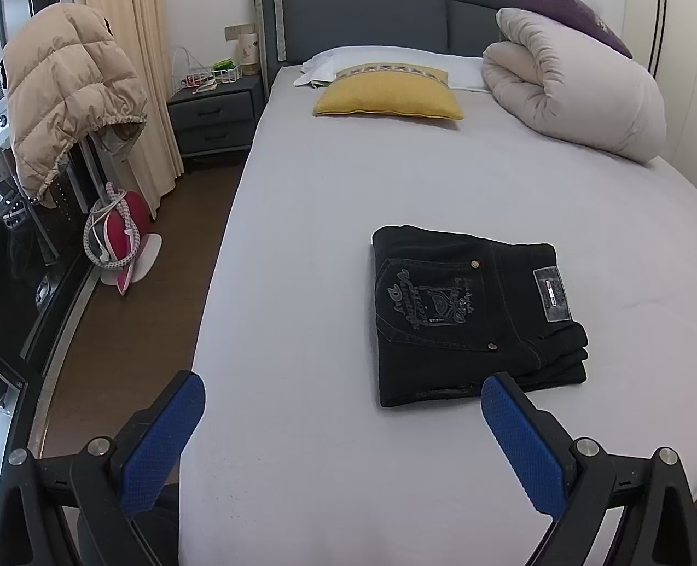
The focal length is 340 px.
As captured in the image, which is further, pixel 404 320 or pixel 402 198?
pixel 402 198

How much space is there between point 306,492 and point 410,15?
6.574 feet

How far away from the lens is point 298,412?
246mm

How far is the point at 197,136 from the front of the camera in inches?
66.35

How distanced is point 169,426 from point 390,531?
7.22 inches

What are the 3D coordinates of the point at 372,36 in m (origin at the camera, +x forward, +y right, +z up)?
(1.464, 0.140, 1.337)

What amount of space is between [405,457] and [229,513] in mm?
135

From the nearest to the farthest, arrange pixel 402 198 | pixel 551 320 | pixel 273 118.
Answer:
pixel 551 320 → pixel 402 198 → pixel 273 118

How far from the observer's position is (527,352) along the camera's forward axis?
0.270 metres

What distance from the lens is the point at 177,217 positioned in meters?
1.554

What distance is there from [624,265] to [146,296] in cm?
148.2

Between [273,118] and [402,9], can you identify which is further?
[402,9]

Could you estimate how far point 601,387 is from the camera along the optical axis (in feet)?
0.810

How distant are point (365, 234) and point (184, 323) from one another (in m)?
0.955

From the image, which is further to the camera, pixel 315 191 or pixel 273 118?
pixel 273 118

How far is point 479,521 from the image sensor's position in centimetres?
18.2

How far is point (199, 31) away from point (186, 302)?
5.387 ft

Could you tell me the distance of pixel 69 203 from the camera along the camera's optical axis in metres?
1.108

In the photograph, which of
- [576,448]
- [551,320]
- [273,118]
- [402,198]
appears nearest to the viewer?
[576,448]

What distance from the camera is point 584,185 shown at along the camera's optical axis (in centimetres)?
54.2

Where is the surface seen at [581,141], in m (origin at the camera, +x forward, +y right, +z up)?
(0.726, 0.666, 0.402)

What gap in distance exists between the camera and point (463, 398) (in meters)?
0.253

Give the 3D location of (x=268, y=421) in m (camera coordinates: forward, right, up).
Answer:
(0.240, -0.062, -0.107)
